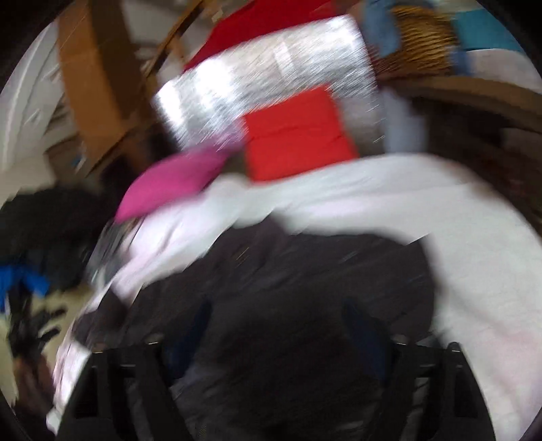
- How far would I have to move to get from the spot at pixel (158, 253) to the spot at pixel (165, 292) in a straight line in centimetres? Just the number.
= 25.6
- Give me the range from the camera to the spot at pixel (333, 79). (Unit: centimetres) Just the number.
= 65.5
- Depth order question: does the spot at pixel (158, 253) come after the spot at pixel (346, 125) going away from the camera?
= No.
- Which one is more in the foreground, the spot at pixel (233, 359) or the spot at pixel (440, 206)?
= spot at pixel (233, 359)
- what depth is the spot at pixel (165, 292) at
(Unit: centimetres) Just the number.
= 36.4
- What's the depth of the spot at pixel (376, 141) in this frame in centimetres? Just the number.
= 79.7
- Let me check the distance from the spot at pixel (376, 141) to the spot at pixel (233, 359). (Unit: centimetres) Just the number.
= 97.0
